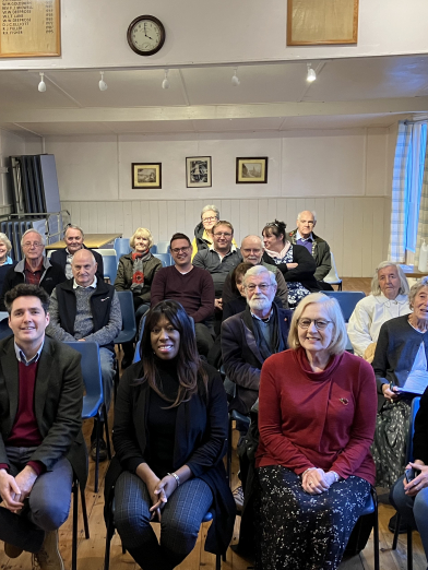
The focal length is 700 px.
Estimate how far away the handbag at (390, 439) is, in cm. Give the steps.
Edge pixels: (396, 401), (387, 489)
True span ≈ 38.3 cm
Span in the image = √((396 − 387)² + (489 − 401)²) = 88 px
Depth = focal length × true span / span in the image = 700 × 38.3 / 88 = 304.7 cm
